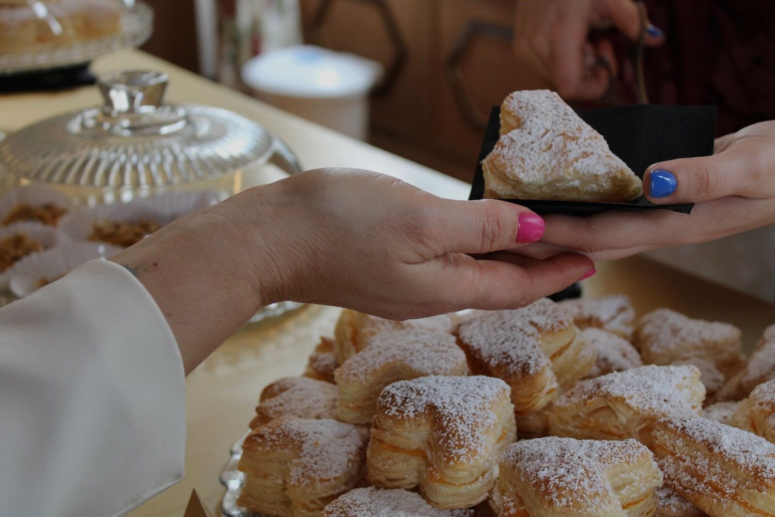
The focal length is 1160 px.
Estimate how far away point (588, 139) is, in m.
0.608
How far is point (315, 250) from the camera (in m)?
0.560
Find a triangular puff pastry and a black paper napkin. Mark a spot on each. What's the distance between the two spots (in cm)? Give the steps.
Triangular puff pastry: pixel (553, 155), depth ≈ 60.2 cm
Black paper napkin: pixel (627, 143), depth ≈ 65.1 cm
Offset across the image ≈ 4.9 cm
Depth offset = 65.1 - 60.2 = 4.9 cm
Total distance = sqrt(offset across the image^2 + depth offset^2) = sqrt(4.9^2 + 4.9^2) = 6.9 cm
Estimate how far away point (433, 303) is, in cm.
57.7
